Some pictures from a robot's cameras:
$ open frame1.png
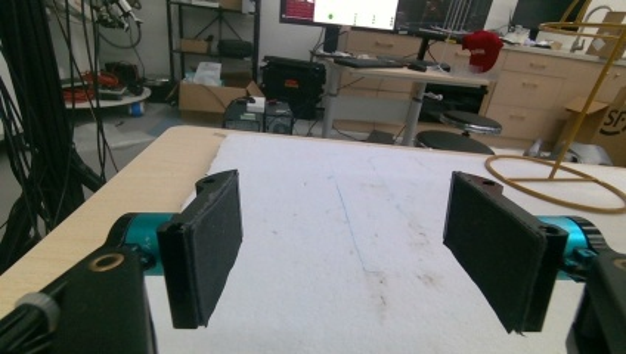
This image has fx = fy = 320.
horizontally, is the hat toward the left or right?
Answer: right
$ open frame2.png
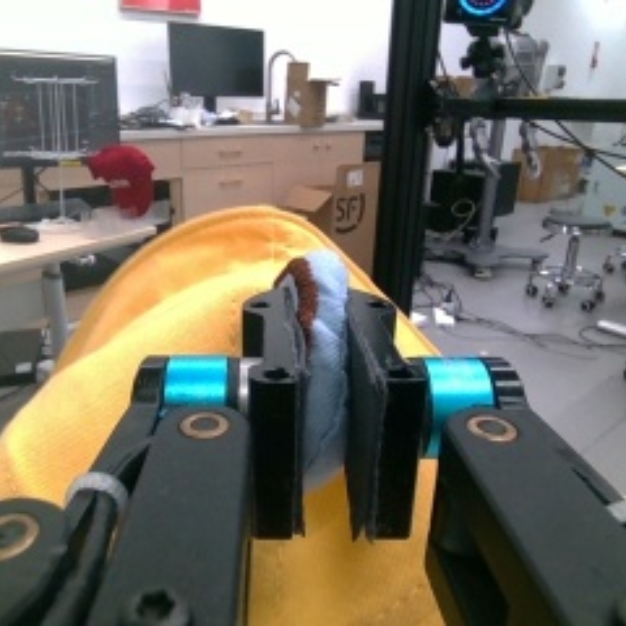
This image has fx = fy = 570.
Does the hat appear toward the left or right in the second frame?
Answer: left
